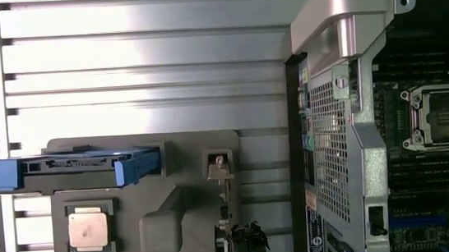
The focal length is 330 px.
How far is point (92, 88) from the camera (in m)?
0.373
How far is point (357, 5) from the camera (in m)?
0.208
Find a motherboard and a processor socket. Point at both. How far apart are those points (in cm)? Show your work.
Motherboard: at (433, 82), depth ≈ 36.2 cm
Processor socket: at (446, 111), depth ≈ 36.2 cm
Difference in the image plane ≈ 3.6 cm
Depth difference = 36.2 - 36.2 = 0.0 cm
Total distance = sqrt(difference in the image plane^2 + depth difference^2) = sqrt(3.6^2 + 0.0^2) = 3.6 cm
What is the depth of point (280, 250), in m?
0.384
